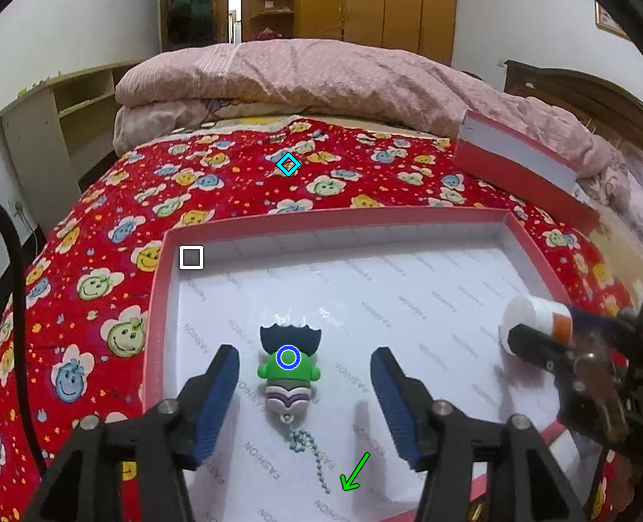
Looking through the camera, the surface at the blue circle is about 0.125 m away.
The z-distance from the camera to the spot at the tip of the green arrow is 0.102 m.
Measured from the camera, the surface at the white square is 0.167 m away.
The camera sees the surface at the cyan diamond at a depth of 0.313 m.
